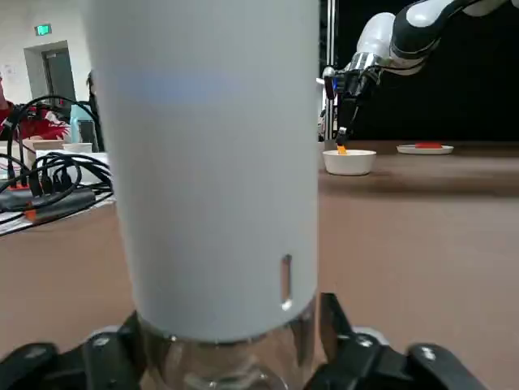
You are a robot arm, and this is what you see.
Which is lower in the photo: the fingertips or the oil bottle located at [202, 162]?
The fingertips.

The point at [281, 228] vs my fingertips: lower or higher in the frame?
Higher.

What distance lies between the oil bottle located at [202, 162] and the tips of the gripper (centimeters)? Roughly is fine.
10 centimeters.

